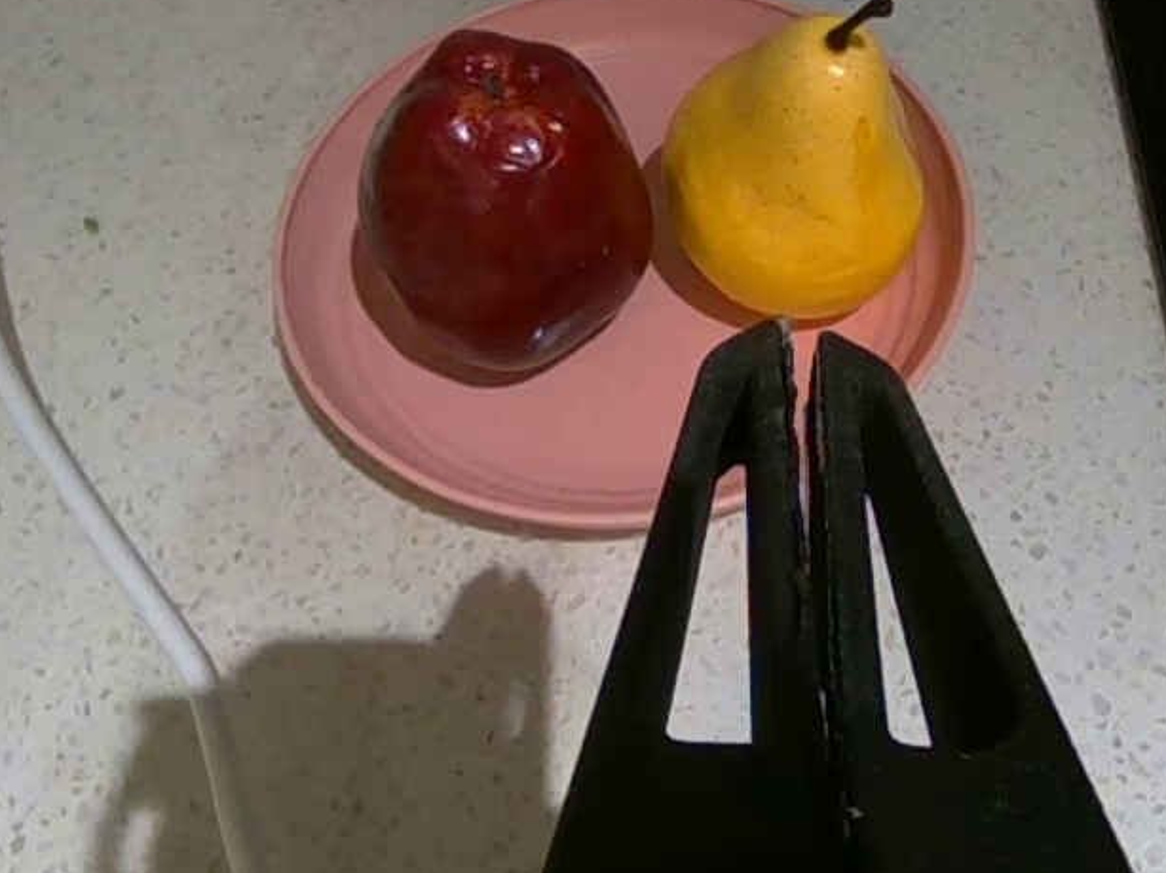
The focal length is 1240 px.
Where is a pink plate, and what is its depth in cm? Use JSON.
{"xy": [538, 452], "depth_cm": 32.6}
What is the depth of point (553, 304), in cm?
30.0
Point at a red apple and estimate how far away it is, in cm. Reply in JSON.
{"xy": [504, 209], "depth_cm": 28.1}
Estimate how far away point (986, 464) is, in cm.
32.8
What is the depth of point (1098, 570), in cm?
31.0
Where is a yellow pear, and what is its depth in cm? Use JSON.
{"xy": [790, 152], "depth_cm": 29.3}
